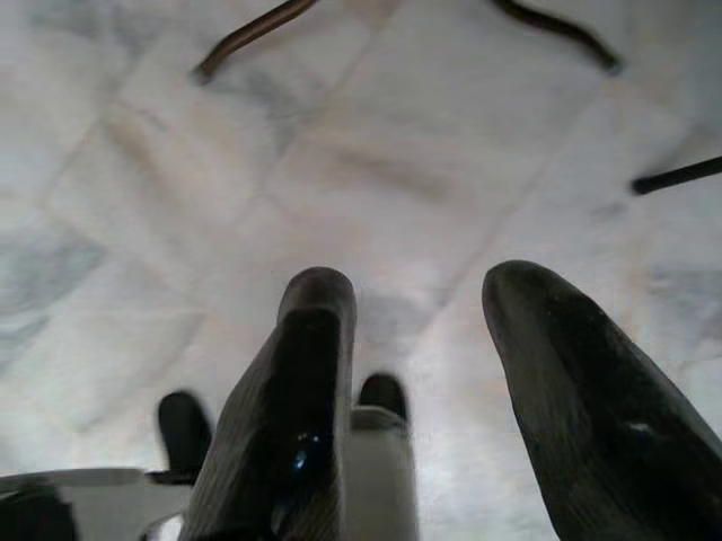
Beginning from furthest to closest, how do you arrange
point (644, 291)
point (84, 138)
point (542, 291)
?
point (84, 138), point (644, 291), point (542, 291)

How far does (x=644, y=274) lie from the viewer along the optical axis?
0.645 m

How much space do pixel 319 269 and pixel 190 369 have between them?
2.021 ft

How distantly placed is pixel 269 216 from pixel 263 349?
2.014 ft

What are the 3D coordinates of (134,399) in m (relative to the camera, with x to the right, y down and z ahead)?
(-0.328, 0.190, 0.648)

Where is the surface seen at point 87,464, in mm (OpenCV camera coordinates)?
(-395, 282, 645)

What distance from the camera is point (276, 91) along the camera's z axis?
68.7 centimetres

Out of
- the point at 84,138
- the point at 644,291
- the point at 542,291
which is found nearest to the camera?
the point at 542,291

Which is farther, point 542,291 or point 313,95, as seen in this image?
point 313,95

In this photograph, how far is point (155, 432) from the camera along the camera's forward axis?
0.644m

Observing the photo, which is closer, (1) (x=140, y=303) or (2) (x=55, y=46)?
(1) (x=140, y=303)

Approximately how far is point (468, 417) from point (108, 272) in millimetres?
561

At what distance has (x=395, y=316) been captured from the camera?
648 millimetres

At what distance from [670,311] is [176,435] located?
703mm

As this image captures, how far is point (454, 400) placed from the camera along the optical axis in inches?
24.98

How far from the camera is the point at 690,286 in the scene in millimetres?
643

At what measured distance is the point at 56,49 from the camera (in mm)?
797

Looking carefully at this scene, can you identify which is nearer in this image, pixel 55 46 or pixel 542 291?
pixel 542 291

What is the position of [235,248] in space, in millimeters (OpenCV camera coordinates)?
(-188, -28, 664)

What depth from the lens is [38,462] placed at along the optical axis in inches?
25.47

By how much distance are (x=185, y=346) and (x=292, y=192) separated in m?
0.272

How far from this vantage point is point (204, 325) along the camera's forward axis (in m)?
0.654

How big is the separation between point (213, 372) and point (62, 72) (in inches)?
23.36
